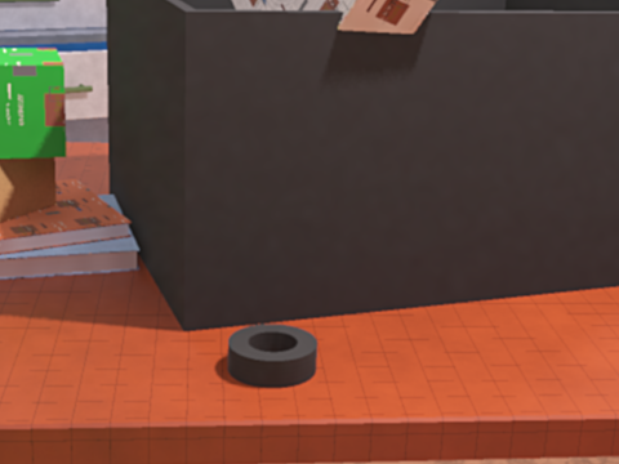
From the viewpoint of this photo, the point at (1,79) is 854 millimeters away.
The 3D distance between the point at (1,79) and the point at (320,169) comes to 261 millimeters.
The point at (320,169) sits 775 millimeters from the camera.
